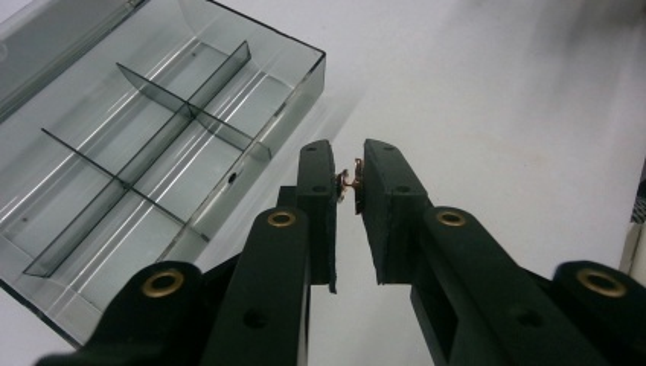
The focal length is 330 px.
Input: Judging from the image, how far is the box at (153, 153) from pixel (249, 162), in centimeters? Leave out the unit.
Output: 7.5
Input: Judging from the image, how far is pixel (434, 107) from pixel (261, 157), in centimeters? Leave out the unit.
Output: 12.7
Input: Judging from the image, how far is pixel (51, 333) from pixel (311, 31), in centimeters? Leave out the unit.
Output: 25.6
